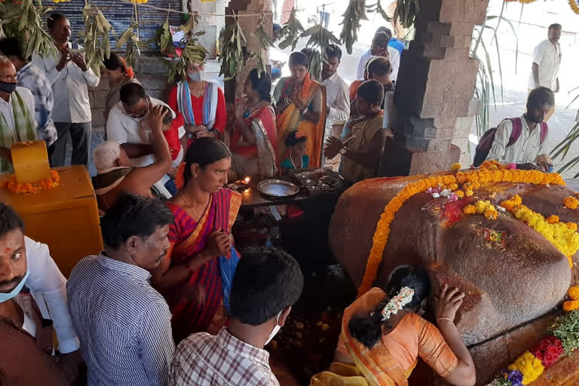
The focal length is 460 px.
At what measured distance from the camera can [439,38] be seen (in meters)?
3.85

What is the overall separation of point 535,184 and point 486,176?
0.36 metres

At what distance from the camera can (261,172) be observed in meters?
5.28

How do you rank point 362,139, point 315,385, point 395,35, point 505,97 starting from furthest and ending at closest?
point 505,97 > point 395,35 > point 362,139 > point 315,385

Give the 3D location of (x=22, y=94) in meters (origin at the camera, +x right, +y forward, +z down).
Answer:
(-2.40, 4.13, -0.88)

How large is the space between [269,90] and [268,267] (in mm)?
4313

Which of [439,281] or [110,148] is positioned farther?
[110,148]

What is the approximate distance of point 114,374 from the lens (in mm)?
1967

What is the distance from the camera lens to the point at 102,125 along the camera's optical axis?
6.60 metres

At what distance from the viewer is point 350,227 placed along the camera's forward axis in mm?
3588

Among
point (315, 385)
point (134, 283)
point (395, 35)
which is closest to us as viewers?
point (134, 283)

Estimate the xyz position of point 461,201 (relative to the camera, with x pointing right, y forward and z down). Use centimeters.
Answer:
(115, 307, 6)

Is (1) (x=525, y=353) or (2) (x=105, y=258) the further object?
(1) (x=525, y=353)

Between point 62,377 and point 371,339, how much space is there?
1.51 m

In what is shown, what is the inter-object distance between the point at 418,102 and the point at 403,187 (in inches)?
40.5

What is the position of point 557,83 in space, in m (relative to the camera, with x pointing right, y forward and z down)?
(4.93, 8.47, -2.02)

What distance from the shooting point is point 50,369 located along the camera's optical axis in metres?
2.10

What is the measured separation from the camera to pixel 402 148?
4273mm

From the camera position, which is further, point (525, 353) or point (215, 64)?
point (215, 64)

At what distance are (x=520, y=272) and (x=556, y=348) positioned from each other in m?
0.49

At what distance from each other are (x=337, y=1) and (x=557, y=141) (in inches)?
299

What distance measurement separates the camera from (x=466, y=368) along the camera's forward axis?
7.90ft

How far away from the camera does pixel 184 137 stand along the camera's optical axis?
17.0 ft
